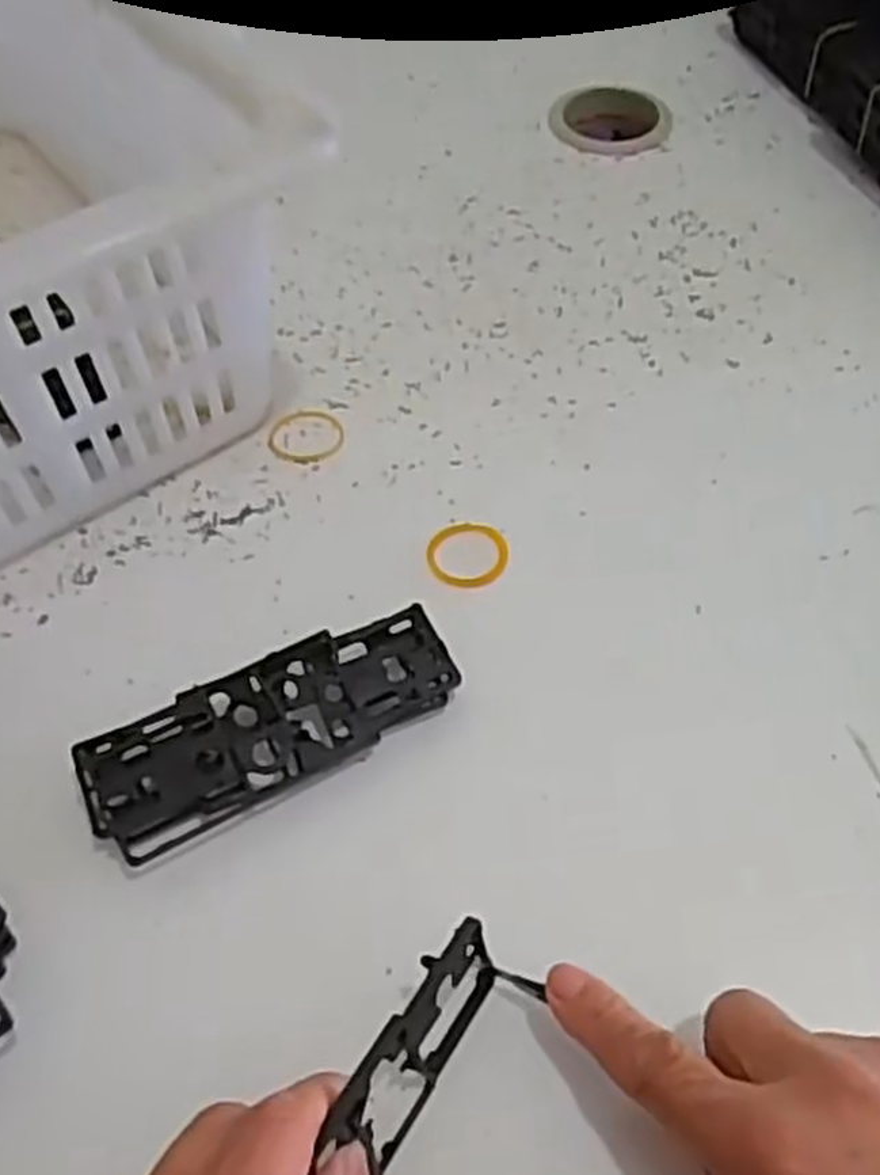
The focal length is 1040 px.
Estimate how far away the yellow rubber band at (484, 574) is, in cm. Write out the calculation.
Edges: (425, 555), (510, 555)
Real size ≈ 3.4 cm
Size in pixels = 510 − 425 = 85 px
Depth = focal length × real size / size in pixels = 1040 × 3.4 / 85 = 41.6 cm
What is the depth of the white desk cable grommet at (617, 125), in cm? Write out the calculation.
Edges: (548, 120), (671, 120)
Real size ≈ 7.1 cm
Size in pixels = 671 − 548 = 123 px
Depth = focal length × real size / size in pixels = 1040 × 7.1 / 123 = 60.0 cm
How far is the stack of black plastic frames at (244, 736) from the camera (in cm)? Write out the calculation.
Edges: (88, 821), (445, 643)
Real size ≈ 13.7 cm
Size in pixels = √((445 − 88)² + (821 − 643)²) = 399 px
Depth = focal length × real size / size in pixels = 1040 × 13.7 / 399 = 35.7 cm
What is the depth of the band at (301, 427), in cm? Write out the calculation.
Edges: (266, 438), (346, 438)
Real size ≈ 3.4 cm
Size in pixels = 346 − 266 = 80 px
Depth = focal length × real size / size in pixels = 1040 × 3.4 / 80 = 44.2 cm
